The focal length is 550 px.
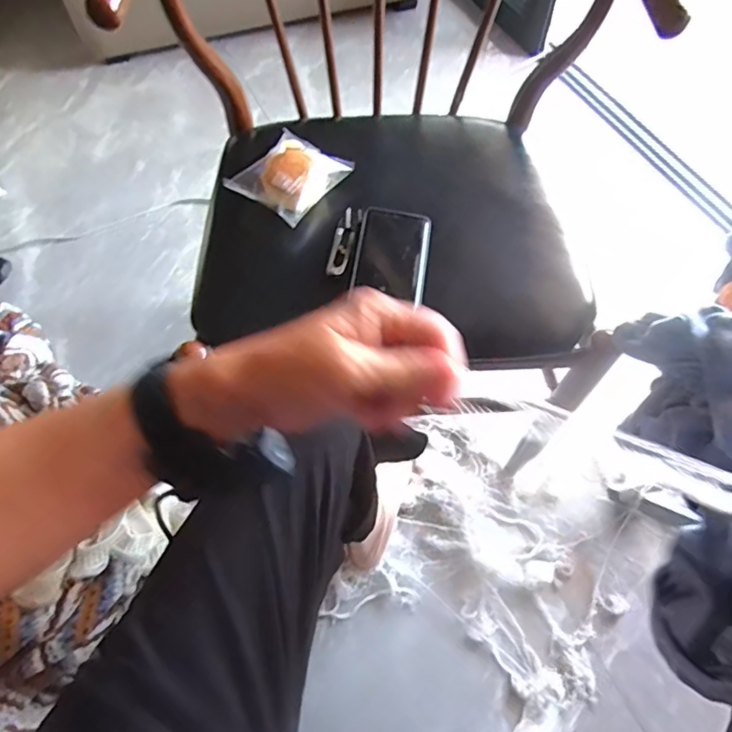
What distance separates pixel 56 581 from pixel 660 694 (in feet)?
2.713

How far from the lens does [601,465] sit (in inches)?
35.07

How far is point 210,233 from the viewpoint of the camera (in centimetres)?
63.2

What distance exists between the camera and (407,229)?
0.612m

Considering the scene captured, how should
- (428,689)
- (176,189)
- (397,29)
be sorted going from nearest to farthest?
1. (428,689)
2. (176,189)
3. (397,29)

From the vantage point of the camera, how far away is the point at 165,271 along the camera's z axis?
112.1cm

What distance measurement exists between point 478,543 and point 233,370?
2.190ft

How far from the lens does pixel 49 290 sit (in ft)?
3.531

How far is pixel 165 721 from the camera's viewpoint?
40.5 cm

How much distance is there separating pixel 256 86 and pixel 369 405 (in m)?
1.396

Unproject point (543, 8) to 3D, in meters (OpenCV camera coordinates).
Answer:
(0.417, -0.842, 1.303)

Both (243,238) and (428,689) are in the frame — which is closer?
(243,238)

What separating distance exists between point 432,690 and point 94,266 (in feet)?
3.167

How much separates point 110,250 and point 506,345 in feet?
2.933

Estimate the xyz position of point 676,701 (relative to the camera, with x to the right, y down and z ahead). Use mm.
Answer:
(426, 460, 758)

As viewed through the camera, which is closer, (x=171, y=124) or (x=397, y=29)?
(x=171, y=124)

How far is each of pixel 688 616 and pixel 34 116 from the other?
159.2 centimetres

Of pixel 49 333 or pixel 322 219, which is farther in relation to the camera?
pixel 49 333

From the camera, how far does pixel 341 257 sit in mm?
605

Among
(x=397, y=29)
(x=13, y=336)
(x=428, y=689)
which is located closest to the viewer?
(x=428, y=689)

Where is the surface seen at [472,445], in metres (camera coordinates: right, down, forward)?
(0.179, 0.134, 0.935)

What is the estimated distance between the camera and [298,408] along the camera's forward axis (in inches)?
11.55

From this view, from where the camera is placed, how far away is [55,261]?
1112mm
